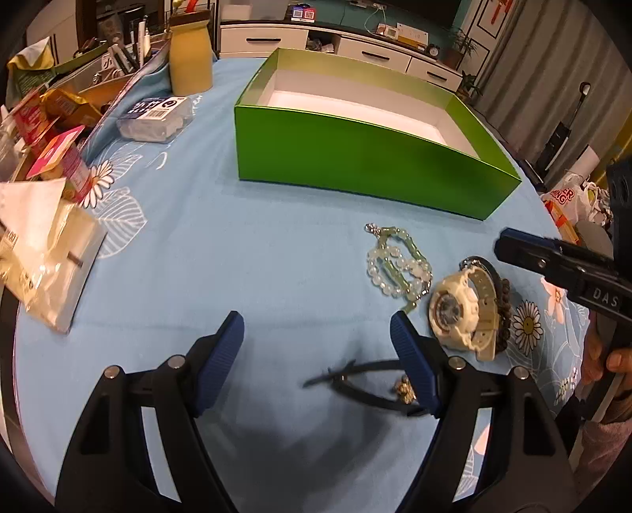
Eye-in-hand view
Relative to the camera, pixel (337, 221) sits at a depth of 0.194 m.
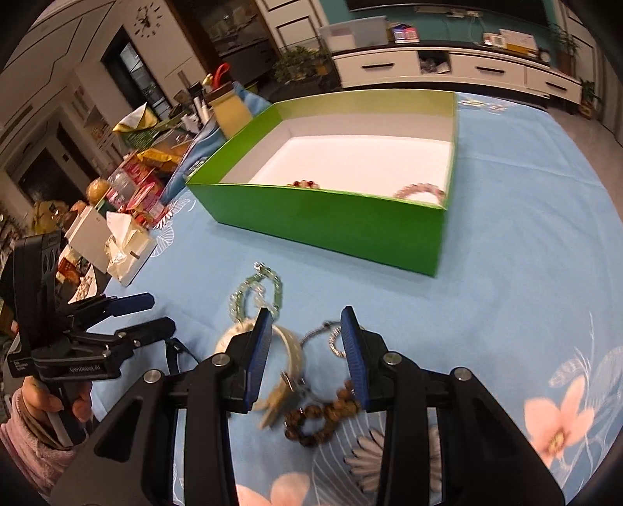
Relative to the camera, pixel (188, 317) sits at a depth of 0.227 m.
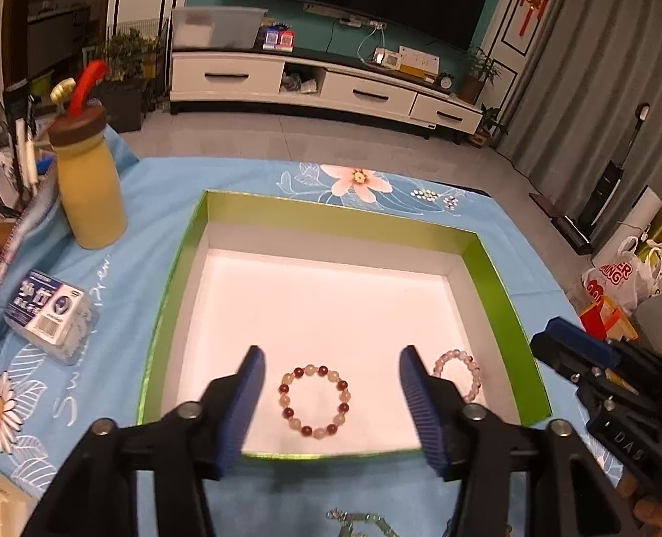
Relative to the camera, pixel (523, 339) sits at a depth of 0.218 m.
